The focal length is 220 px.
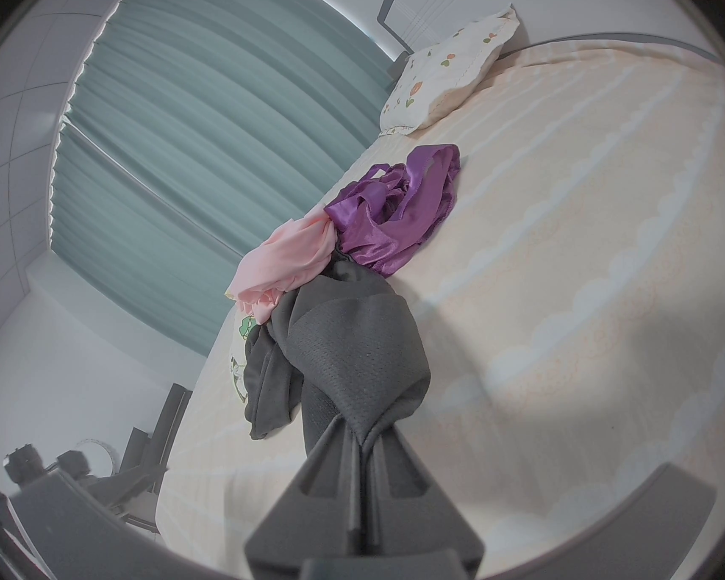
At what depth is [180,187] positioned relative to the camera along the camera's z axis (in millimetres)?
1218

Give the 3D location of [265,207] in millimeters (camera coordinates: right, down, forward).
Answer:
(-688, -594, 1438)

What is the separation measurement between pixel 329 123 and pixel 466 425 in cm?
157.0

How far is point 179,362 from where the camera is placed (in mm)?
2017

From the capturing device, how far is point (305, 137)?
120.5 cm

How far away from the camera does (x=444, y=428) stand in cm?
10.4

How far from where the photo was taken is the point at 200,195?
4.237 ft

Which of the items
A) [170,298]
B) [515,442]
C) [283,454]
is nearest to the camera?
[515,442]

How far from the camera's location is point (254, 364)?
24.5cm

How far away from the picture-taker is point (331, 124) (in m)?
1.181

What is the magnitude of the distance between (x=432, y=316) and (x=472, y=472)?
104 mm

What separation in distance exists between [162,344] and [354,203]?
296.9 centimetres

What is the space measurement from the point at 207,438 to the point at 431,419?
1.818 ft

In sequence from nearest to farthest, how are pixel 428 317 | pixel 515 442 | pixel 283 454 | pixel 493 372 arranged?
pixel 515 442
pixel 493 372
pixel 428 317
pixel 283 454

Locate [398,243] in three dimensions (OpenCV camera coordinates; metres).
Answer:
(0.034, -0.043, 0.204)

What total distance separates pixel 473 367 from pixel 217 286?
2182mm

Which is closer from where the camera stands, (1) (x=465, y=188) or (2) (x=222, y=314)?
(1) (x=465, y=188)

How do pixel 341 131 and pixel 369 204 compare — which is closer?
pixel 369 204

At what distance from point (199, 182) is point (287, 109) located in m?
0.787

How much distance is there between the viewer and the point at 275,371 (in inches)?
8.62

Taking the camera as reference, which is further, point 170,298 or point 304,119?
point 170,298

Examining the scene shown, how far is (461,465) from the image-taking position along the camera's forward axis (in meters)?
0.085

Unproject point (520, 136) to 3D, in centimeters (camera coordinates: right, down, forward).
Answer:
(18.1, -17.7, 18.8)
